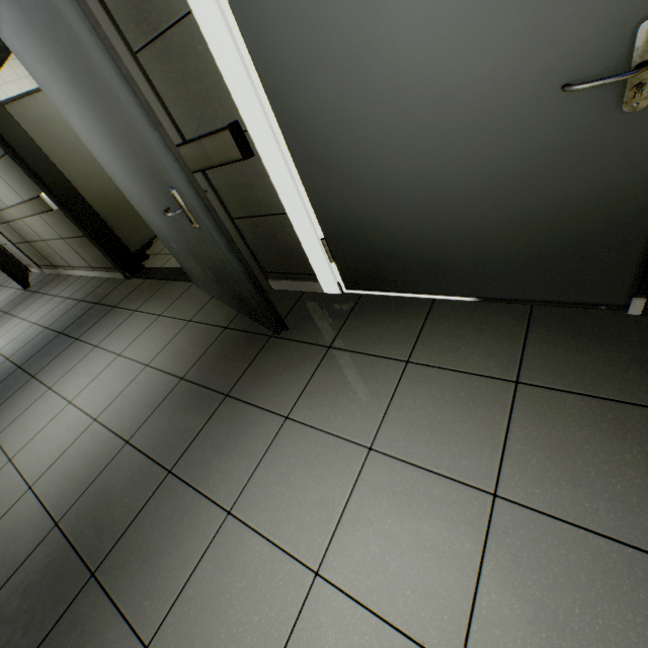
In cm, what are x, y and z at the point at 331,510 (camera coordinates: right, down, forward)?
(3, 76, 132)

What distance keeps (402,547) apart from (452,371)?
2.58 feet

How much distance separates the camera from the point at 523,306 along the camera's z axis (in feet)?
5.55

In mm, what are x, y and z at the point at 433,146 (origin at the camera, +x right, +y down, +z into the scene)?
(455, -736, 1342)

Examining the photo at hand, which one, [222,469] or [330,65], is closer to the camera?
[330,65]

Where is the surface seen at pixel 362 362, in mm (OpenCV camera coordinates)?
(218, 218, 1812)

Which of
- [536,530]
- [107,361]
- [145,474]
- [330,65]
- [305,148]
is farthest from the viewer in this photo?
[107,361]

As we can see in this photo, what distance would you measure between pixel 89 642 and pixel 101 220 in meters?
3.90

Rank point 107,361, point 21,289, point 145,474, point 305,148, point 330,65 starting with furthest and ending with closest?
point 21,289
point 107,361
point 145,474
point 305,148
point 330,65

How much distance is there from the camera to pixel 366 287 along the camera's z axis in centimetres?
217

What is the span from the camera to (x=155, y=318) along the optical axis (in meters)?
3.14

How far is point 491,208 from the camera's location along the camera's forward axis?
1.41m

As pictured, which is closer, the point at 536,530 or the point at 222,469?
the point at 536,530

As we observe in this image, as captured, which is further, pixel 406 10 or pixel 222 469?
pixel 222 469

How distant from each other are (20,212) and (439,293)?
5383mm

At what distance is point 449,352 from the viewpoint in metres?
1.66

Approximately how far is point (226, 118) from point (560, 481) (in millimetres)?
2215

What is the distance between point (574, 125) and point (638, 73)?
189mm

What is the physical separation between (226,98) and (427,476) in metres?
2.01

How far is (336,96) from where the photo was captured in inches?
54.4

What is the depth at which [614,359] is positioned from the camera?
1.34m

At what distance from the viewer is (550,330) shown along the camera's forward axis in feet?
5.05

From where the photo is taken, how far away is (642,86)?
0.94 metres
